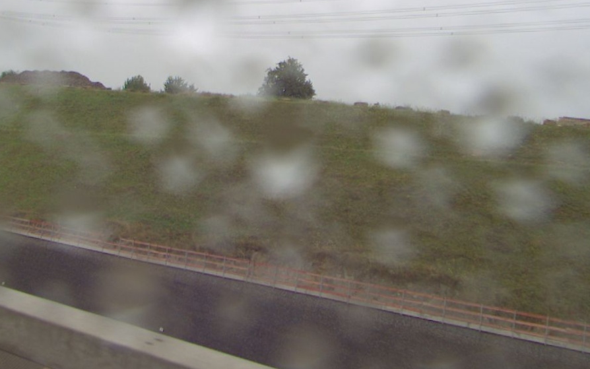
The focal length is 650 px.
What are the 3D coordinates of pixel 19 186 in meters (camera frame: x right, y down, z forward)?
(-30.55, 0.20, 69.01)

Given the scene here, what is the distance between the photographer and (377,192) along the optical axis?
53.4m

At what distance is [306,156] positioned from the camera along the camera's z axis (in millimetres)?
60815

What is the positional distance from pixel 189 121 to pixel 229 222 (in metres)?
26.7

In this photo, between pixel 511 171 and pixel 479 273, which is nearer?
pixel 479 273

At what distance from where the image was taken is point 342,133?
66920mm

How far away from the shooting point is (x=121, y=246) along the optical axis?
181 feet

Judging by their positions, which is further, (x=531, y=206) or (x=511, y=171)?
(x=511, y=171)

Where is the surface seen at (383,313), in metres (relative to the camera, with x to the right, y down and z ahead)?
(5.26, 7.59, 40.84)

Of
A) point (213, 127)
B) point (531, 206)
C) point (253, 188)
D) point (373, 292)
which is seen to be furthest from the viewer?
point (213, 127)

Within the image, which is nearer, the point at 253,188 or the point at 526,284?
the point at 526,284

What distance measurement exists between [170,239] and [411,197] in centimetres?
1948

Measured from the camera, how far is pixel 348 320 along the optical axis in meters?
41.8

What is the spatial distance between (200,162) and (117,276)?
1662 cm

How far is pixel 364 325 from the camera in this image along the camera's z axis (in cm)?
4120

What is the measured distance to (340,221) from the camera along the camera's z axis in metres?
51.1

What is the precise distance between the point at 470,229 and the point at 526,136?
16293 mm

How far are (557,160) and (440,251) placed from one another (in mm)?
16461

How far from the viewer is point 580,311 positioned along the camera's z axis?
3948 centimetres

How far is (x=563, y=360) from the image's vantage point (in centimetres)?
3636

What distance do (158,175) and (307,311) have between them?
26.6 m

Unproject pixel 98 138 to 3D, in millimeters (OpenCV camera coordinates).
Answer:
(-23500, -5251, 75162)

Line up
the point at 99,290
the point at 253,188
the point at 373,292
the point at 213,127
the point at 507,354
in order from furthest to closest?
the point at 213,127
the point at 253,188
the point at 99,290
the point at 373,292
the point at 507,354
